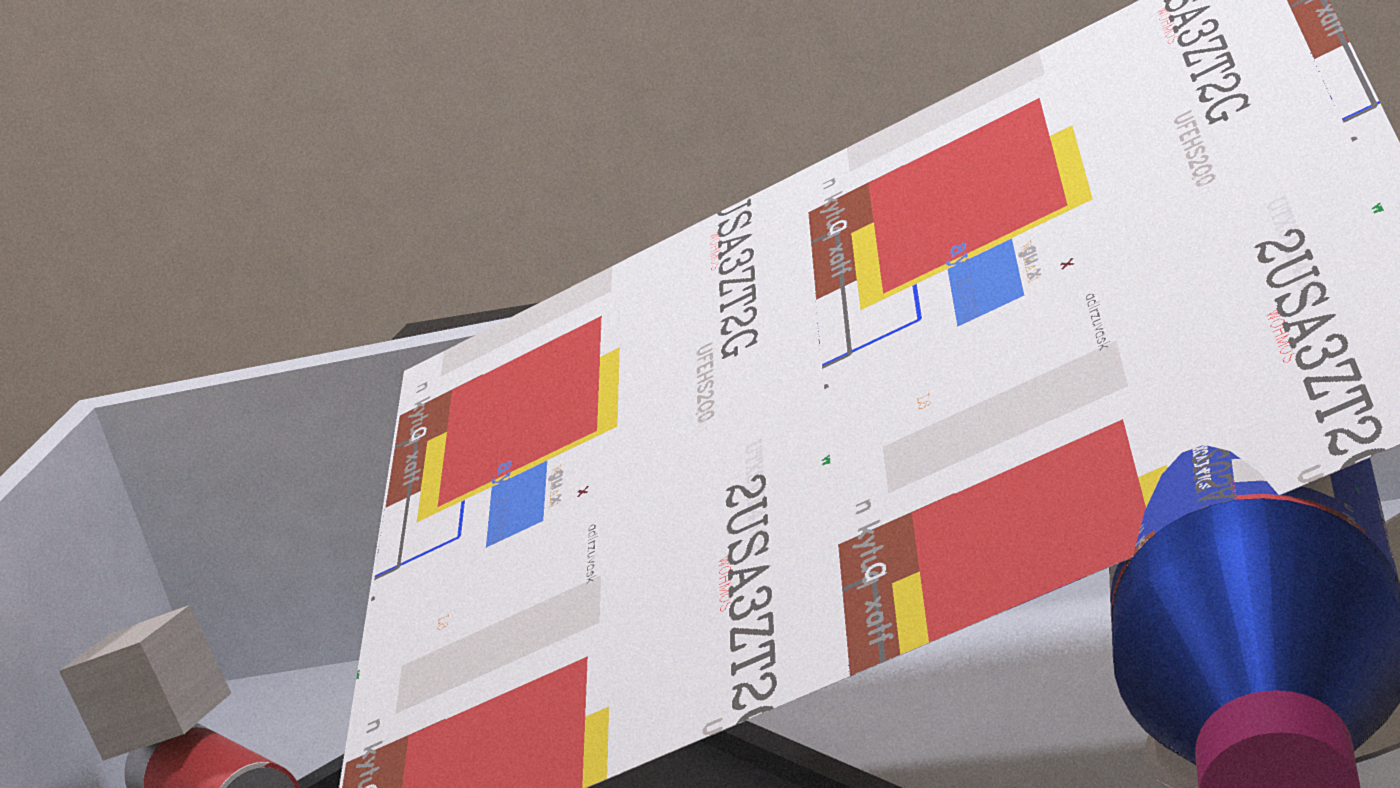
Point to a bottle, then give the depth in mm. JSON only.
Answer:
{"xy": [1259, 622], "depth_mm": 439}

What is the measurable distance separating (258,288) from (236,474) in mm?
2707

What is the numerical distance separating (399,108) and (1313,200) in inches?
111.46

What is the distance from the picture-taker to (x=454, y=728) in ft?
1.823

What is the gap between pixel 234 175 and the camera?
338.6cm

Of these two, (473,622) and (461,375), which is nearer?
(473,622)

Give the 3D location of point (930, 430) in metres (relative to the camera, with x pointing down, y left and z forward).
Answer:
(0.009, -0.056, 0.538)

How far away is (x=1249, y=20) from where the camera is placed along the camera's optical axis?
0.589 meters

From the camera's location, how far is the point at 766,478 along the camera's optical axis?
560 millimetres

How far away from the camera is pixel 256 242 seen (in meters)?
3.425

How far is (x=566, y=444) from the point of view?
0.621 meters

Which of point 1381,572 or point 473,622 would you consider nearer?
point 1381,572

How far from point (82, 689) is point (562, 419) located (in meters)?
0.198

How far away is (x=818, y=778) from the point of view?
0.654 meters

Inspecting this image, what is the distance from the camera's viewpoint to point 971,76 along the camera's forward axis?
302.5 centimetres

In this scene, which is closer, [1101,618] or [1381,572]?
[1381,572]

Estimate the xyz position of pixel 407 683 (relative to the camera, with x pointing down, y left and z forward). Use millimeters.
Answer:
(75, 76, 580)

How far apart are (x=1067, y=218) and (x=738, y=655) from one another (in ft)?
0.477
